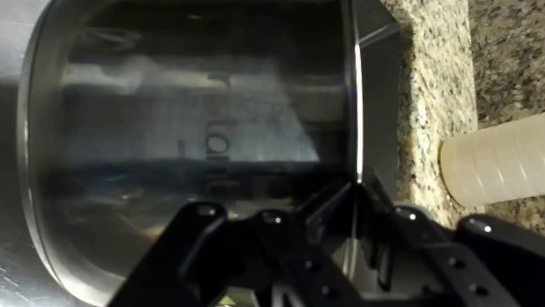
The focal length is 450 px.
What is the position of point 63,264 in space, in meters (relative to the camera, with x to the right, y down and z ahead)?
(-0.074, 0.040, 0.160)

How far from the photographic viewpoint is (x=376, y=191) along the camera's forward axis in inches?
5.89

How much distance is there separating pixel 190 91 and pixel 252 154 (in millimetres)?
29

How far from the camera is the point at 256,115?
0.148 m

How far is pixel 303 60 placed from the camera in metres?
0.150

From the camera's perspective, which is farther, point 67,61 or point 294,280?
point 67,61

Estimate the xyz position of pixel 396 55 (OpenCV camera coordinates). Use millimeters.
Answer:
(114, -91, 418)

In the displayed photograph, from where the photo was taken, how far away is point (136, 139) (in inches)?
5.81

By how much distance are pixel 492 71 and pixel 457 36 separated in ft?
0.175

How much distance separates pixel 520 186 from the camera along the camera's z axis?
1.113ft

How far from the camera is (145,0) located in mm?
156

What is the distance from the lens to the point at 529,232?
12.0 centimetres

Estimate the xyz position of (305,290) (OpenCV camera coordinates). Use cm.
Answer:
(0.7, 2.7, 9.1)

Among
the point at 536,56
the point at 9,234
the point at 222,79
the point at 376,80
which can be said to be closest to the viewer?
the point at 222,79

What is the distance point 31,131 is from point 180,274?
0.272 feet

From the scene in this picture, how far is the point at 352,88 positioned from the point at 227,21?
0.048 m

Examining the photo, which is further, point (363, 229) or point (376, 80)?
point (376, 80)

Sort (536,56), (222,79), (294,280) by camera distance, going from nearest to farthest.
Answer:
(294,280)
(222,79)
(536,56)

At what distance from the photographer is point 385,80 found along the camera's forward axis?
41.2 centimetres

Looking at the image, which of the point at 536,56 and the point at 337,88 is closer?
the point at 337,88

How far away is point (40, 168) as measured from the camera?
0.149 m

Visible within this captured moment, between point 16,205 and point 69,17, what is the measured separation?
182 mm

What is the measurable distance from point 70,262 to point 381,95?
31.5cm
